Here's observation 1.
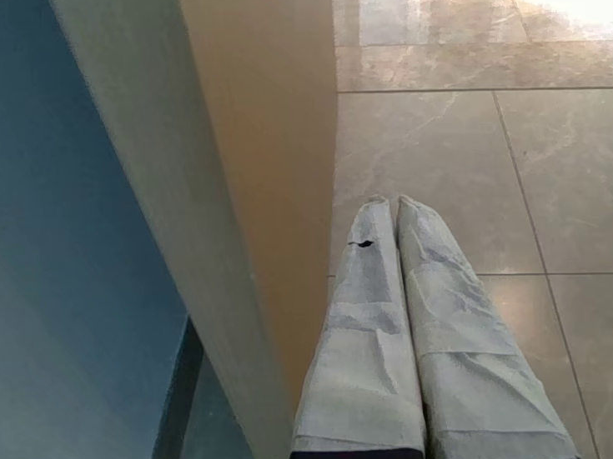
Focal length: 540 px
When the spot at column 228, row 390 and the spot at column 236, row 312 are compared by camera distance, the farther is the spot at column 228, row 390.
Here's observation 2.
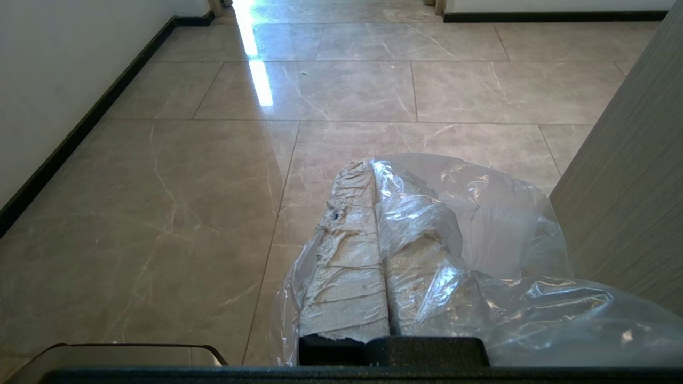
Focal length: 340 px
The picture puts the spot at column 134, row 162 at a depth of 1122 mm.
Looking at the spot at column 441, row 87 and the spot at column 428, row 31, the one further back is the spot at column 428, row 31.
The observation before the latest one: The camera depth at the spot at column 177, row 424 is 792 mm.
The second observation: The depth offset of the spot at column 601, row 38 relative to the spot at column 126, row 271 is 657 mm.
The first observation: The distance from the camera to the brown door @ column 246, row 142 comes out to 362 mm.
